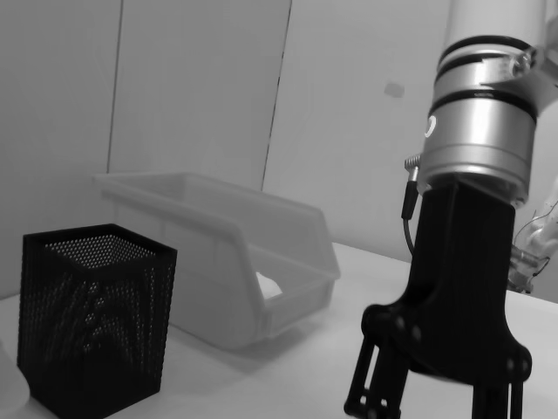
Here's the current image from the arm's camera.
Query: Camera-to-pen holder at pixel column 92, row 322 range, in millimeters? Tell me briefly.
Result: Looks like 326 millimetres.
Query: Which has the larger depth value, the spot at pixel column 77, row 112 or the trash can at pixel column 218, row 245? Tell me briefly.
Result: That would be the spot at pixel column 77, row 112.
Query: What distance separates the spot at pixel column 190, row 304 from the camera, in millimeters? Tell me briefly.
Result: It's roughly 479 millimetres from the lens.
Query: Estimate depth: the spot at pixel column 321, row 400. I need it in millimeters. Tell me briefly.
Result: The depth is 420 millimetres.
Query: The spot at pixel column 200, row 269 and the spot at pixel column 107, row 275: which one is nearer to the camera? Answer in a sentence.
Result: The spot at pixel column 107, row 275 is closer to the camera.
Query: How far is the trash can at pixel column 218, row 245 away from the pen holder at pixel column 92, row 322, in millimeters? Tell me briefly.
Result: Close to 142 millimetres.
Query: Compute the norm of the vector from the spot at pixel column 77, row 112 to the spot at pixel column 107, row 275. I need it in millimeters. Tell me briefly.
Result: About 264 millimetres.
